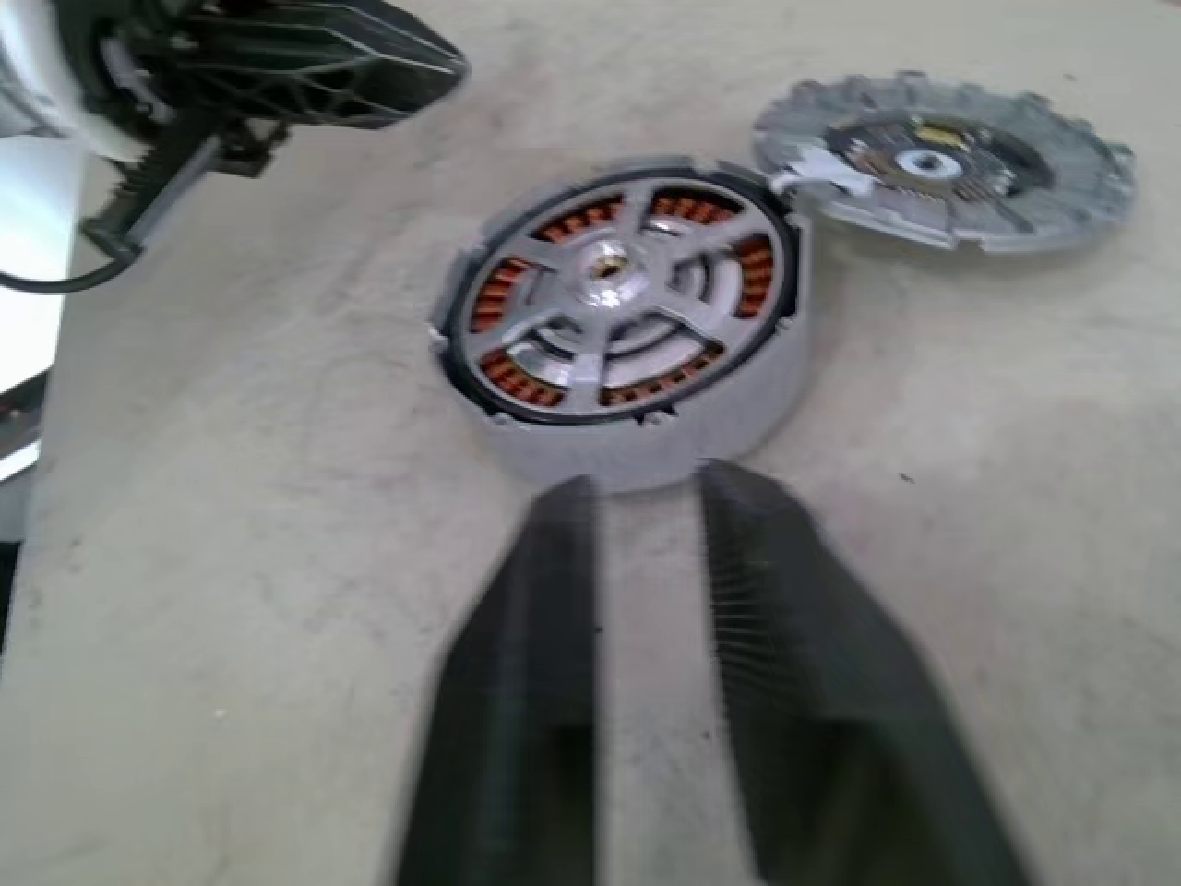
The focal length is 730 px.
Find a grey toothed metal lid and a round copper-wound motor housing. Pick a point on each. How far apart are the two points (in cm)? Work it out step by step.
Grey toothed metal lid: at (956, 165), depth ≈ 17.6 cm
Round copper-wound motor housing: at (620, 322), depth ≈ 16.0 cm
Gap in the image plane ≈ 9.2 cm
Depth gap = 17.6 - 16.0 = 1.6 cm
Straight-line distance = sqrt(gap in the image plane^2 + depth gap^2) = sqrt(9.2^2 + 1.6^2) = 9.3 cm
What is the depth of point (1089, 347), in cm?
14.9
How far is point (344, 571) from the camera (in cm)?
16.5
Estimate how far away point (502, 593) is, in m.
0.073
